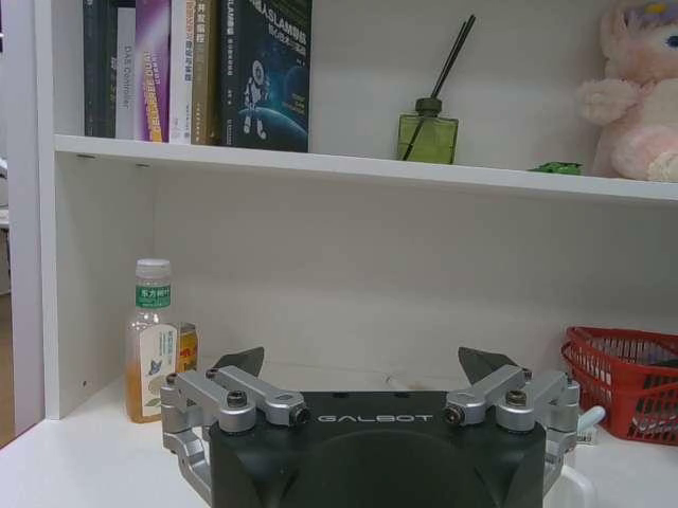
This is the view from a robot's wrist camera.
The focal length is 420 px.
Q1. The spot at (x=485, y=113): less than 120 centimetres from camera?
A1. Yes

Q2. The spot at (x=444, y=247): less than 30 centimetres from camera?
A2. No

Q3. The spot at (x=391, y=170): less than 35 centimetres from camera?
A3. No

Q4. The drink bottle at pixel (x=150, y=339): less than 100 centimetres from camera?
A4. Yes

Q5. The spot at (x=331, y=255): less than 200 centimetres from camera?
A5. Yes

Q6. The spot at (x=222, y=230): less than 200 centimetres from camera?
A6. Yes

